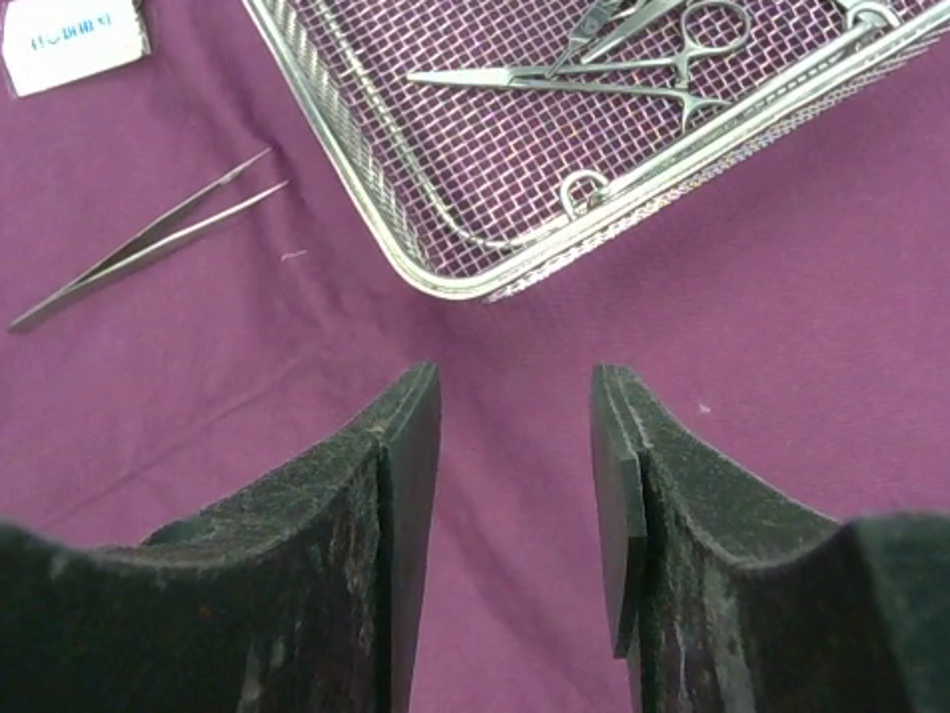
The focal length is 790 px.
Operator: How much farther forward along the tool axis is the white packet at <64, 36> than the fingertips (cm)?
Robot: 22.2 centimetres
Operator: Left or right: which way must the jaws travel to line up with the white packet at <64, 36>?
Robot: Left
